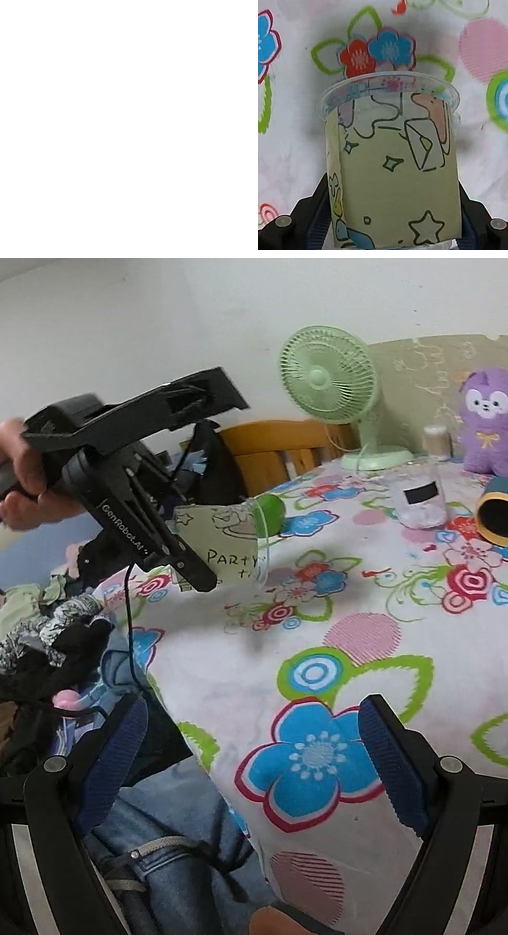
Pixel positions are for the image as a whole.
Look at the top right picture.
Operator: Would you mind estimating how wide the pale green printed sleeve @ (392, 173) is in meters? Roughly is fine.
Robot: That'd be about 0.05 m.
